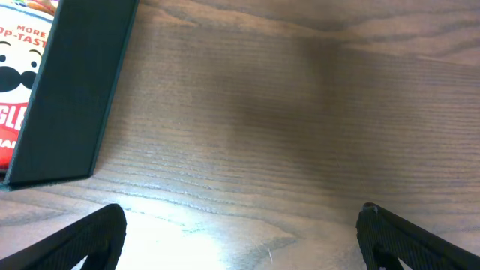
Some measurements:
horizontal and vertical end effector correction for the can at (25, 23): left 13.0 cm, then up 7.1 cm
sensor-to-can at (25, 23) distance: 14.8 cm
